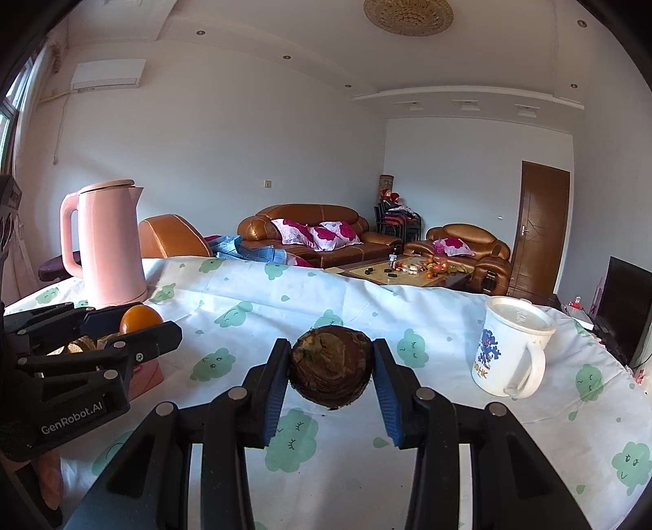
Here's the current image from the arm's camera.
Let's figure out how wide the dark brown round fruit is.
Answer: A grasp on the dark brown round fruit requires a jaw opening of about 3.5 cm.
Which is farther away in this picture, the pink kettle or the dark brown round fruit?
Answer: Comparing the pink kettle with the dark brown round fruit, the object at greater depth is the pink kettle.
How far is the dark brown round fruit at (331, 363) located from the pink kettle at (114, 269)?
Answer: The dark brown round fruit at (331, 363) and the pink kettle at (114, 269) are 42.7 cm apart.
